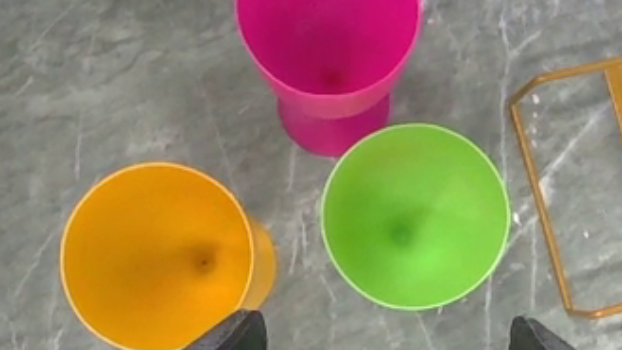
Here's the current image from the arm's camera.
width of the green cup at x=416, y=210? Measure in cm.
8.5 centimeters.
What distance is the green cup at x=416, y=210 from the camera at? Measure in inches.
17.0 inches.
